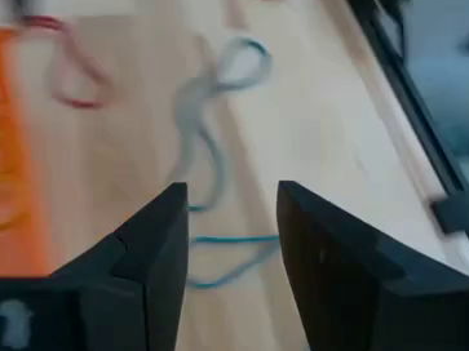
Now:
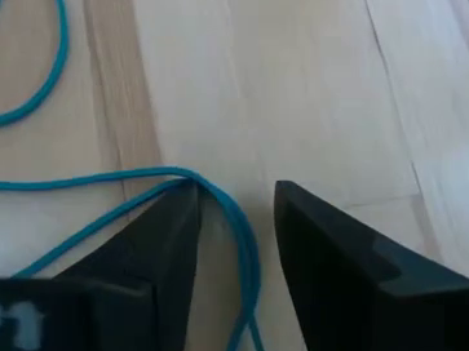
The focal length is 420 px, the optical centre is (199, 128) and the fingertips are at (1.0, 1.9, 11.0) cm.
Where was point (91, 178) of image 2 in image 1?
[241, 239]
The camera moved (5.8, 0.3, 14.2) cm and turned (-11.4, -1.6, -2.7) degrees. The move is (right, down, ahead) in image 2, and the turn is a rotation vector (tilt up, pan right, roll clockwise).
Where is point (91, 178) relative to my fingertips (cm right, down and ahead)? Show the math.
In image 1: (241, 239)
Lens distortion: small
Without the rotation = (241, 239) rotated by (11.4, 1.6, 2.7) degrees = (248, 155)
Shift in x = 248 - 91 = 157 px
Pixels from centre = 248 - 199 = 49 px
Depth = (focal length * move right - pixels from centre * move ahead) / shift = (420 * 5.8 - 49 * 14.2) / 157 = (2436 - 695.8) / 157 = 1740.2 / 157 = 11.1 cm
Right of the camera = (x - centre x) * depth / focal length = (91 - 199) * 11.1 / 420 = -2.9 cm
Down from the camera = (y - centre y) * depth / focal length = (178 - 128) * 11.1 / 420 = 1.3 cm
Offset = (right, down, depth) - fingertips = (-2.9, 1.3, 11.1) - (1.0, 1.9, 11.0) = (-3.9, -0.6, 0.1) cm
If I closed now, would that point be between the fingertips? maybe
